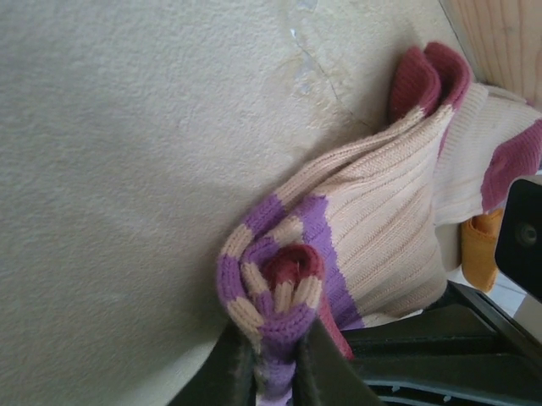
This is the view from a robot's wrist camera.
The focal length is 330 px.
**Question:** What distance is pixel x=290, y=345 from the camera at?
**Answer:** 6.9 cm

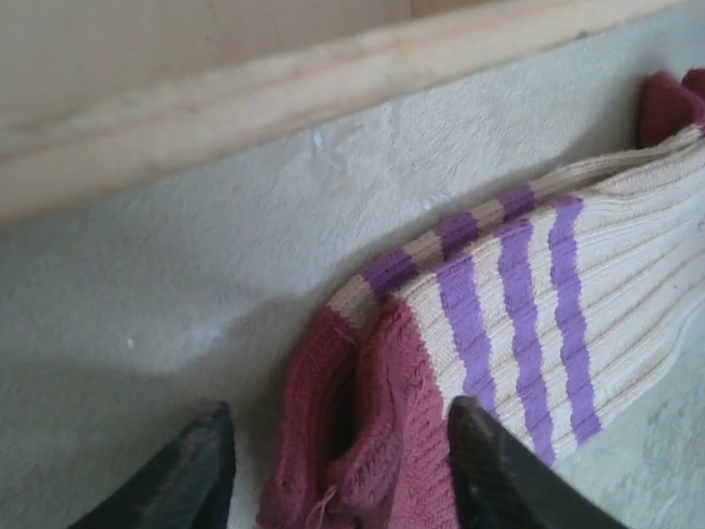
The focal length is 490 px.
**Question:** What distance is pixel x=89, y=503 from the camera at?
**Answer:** 8.5 cm

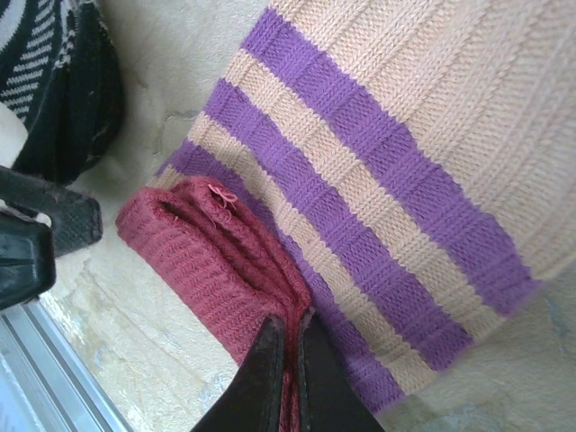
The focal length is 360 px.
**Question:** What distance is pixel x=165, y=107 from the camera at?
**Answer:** 12.9 cm

